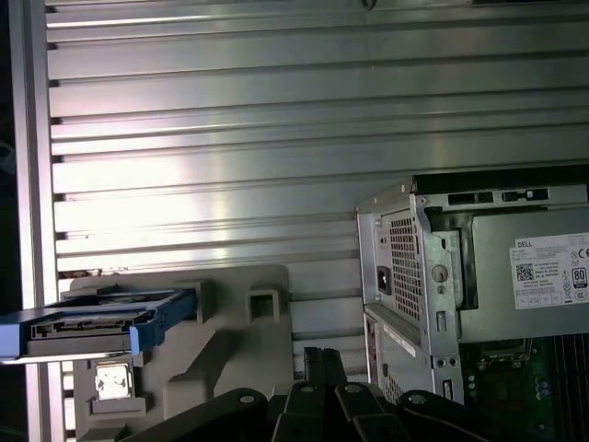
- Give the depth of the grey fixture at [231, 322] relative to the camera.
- 36.6 cm
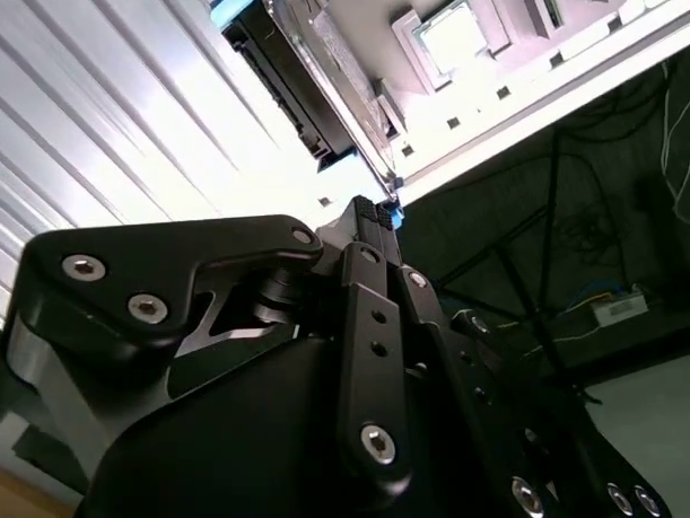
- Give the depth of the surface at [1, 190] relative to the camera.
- 37.9 cm
